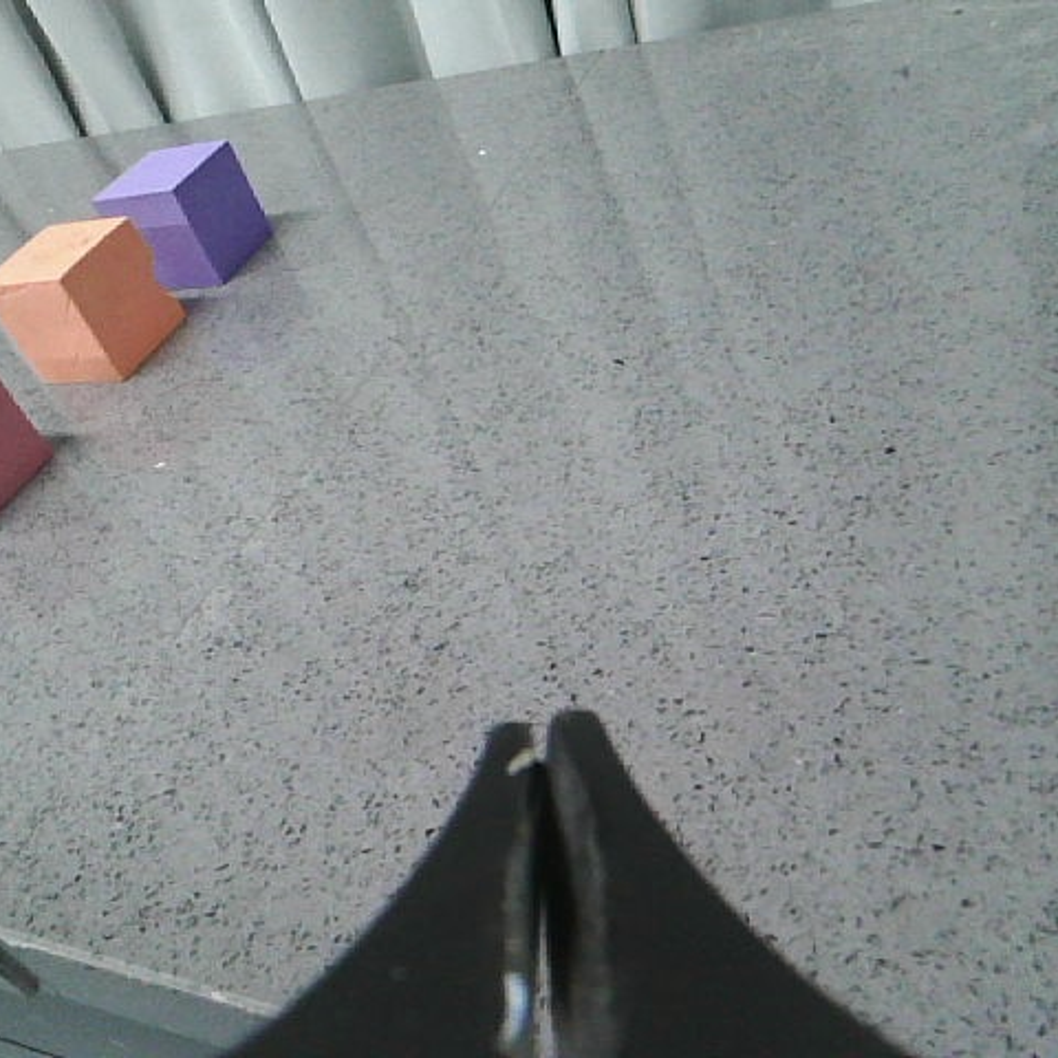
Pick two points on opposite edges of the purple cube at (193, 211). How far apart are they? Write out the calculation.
Actual span ≈ 7.9 cm
Endpoints: (146, 157), (241, 265)
Span in pixels = √((241 - 146)² + (265 - 157)²) = 144 px
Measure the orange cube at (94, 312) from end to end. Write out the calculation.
Actual span ≈ 8.8 cm
Endpoints: (37, 234), (136, 369)
Span in pixels = √((136 - 37)² + (369 - 234)²) = 167 px
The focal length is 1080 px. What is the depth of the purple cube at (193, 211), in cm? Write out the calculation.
Distance = focal length · actual span / span in pixels = 1080 · 7.9 / 144 = 59.2 cm
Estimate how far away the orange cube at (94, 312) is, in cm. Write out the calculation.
Distance = focal length · actual span / span in pixels = 1080 · 8.8 / 167 = 56.9 cm
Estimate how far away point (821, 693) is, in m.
0.30
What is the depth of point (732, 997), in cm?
6.6
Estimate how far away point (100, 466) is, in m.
0.50
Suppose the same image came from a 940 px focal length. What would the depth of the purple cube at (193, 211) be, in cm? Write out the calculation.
Distance = focal length · actual span / span in pixels = 940 · 7.9 / 144 = 51.6 cm
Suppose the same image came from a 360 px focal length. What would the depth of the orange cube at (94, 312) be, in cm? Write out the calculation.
Distance = focal length · actual span / span in pixels = 360 · 8.8 / 167 = 19.0 cm
